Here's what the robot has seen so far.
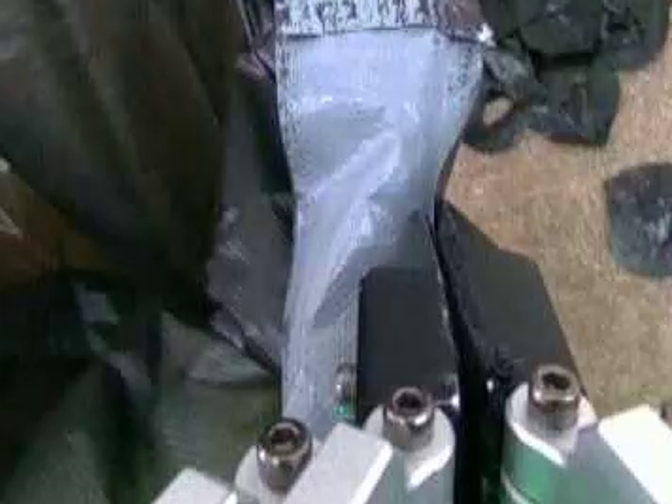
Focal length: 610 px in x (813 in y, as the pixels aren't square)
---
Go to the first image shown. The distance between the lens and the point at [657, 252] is 38.1 cm.
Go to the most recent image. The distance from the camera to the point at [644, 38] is 42.7 cm.
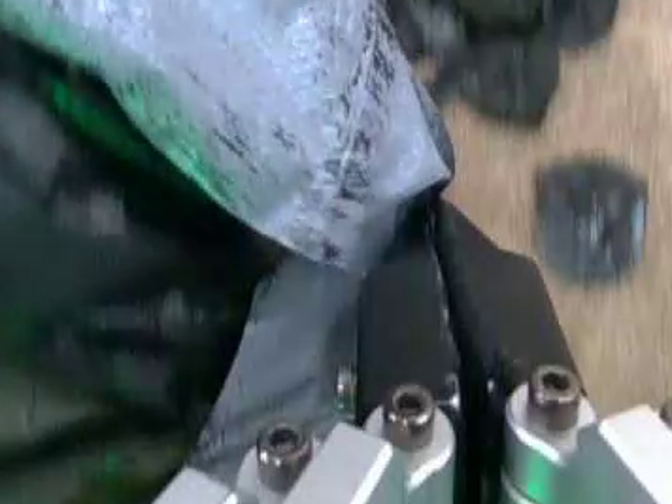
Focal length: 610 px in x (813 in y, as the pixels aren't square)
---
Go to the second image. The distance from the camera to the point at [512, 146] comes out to 37.3 cm.
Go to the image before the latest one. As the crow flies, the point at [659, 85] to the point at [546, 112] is 7.8 cm.
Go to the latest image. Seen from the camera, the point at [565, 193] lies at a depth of 35.4 cm.
